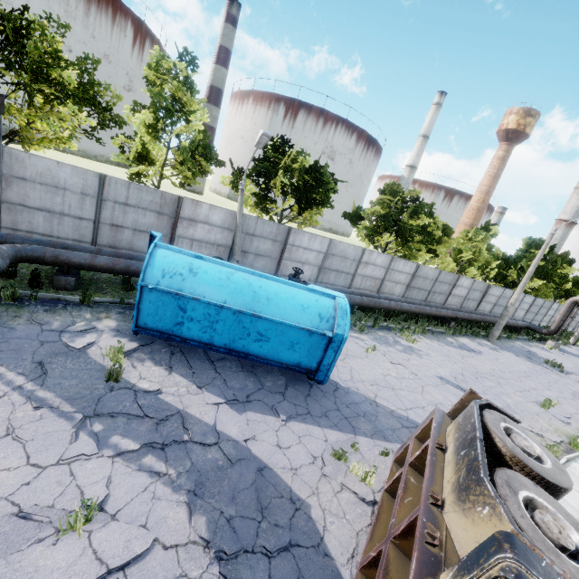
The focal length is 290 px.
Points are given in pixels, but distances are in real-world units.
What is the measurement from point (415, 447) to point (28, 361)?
8166mm

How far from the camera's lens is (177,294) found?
23.9ft

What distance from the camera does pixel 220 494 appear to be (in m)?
4.96

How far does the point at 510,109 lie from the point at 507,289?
67048 millimetres

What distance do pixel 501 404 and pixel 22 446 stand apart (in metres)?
15.2

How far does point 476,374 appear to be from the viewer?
1449cm

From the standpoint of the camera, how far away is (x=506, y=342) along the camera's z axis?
77.4 ft

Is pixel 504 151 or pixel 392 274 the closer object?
pixel 392 274

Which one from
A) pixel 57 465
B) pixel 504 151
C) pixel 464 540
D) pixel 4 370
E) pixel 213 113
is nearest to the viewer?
pixel 464 540

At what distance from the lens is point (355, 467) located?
20.5ft

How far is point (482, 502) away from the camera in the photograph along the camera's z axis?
2.96 metres

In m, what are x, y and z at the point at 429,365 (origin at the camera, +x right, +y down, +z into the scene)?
(6.58, 3.56, 13.62)

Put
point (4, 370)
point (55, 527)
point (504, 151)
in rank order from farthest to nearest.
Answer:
point (504, 151)
point (4, 370)
point (55, 527)

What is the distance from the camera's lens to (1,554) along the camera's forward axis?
11.4ft

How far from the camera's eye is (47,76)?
1133cm

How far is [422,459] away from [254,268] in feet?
41.2

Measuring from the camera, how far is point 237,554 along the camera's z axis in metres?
4.25

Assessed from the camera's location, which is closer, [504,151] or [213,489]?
[213,489]

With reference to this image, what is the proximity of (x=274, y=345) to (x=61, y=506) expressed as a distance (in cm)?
506

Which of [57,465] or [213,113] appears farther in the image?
[213,113]

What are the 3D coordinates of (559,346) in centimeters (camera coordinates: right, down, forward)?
(2637, 561, 2827)

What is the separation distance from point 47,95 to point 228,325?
12.8m

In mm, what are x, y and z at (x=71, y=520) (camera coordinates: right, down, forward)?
(-3008, 3183, 3986)
